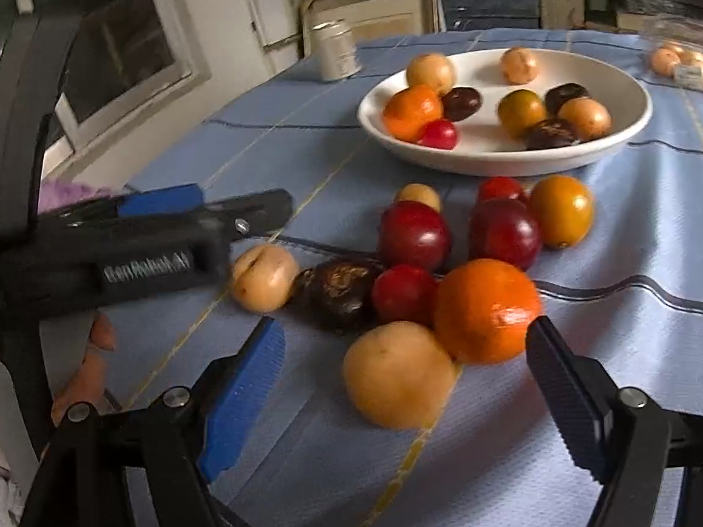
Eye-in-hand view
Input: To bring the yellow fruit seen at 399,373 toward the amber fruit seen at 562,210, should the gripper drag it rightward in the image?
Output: yes
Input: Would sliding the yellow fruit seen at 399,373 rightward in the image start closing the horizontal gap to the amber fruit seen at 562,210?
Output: yes
